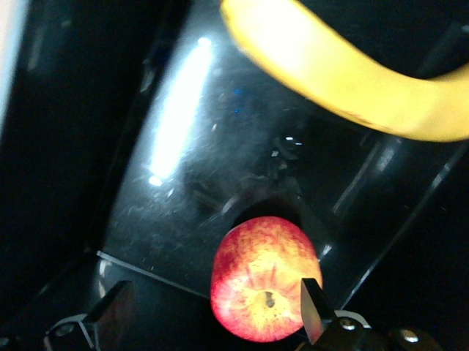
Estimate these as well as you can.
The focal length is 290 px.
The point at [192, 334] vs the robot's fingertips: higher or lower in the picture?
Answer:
Lower.
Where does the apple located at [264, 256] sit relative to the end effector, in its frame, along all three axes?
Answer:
26 mm to the right, then 19 mm up, then 2 mm back.
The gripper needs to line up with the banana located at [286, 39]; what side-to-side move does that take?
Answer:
36 mm to the right.
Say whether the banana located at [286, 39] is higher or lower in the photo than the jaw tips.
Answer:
Higher.
